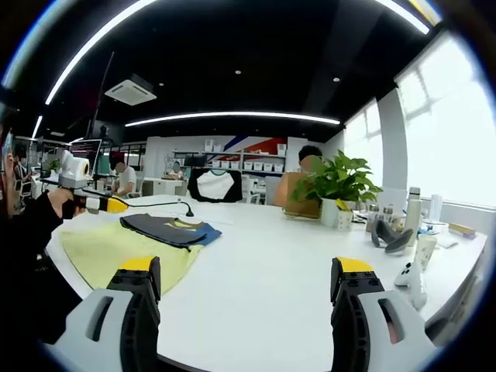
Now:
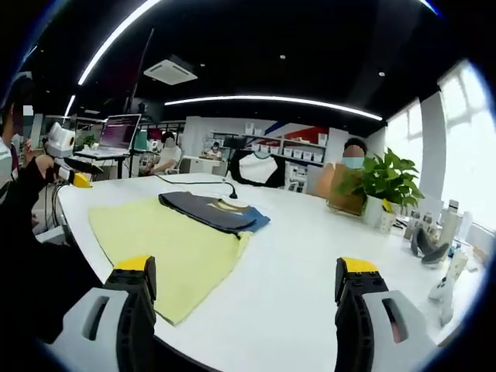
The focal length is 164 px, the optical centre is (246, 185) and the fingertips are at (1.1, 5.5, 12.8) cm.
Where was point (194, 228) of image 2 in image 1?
[150, 246]
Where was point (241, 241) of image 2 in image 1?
[190, 254]
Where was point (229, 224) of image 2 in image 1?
[181, 240]
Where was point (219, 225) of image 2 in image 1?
[173, 242]
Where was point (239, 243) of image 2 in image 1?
[188, 256]
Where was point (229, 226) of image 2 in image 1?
[181, 242]
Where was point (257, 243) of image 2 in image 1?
[208, 255]
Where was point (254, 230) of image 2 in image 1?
[205, 243]
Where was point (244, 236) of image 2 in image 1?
[194, 250]
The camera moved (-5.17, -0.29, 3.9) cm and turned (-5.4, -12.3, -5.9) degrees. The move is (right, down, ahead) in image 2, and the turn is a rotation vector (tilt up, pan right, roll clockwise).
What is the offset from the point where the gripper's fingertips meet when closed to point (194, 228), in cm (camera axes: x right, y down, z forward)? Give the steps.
In image 1: (150, 246)
Lens distortion: too large to triangulate
Depth ≈ 35.1 cm
Right of the camera ≈ -11.9 cm
Down from the camera ≈ 9.8 cm
From the fingertips = (right, down, depth) − fingertips = (-11.9, 9.8, 35.1) − (1.1, 5.5, 12.8) = (-13.0, 4.3, 22.3) cm
Between the fingers? no
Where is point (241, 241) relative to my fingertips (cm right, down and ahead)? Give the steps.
In image 1: (190, 254)
Lens distortion: too large to triangulate
Depth ≈ 31.6 cm
Right of the camera ≈ -1.0 cm
Down from the camera ≈ 11.3 cm
From the fingertips = (right, down, depth) − fingertips = (-1.0, 11.3, 31.6) − (1.1, 5.5, 12.8) = (-2.1, 5.8, 18.8) cm
Between the fingers? no
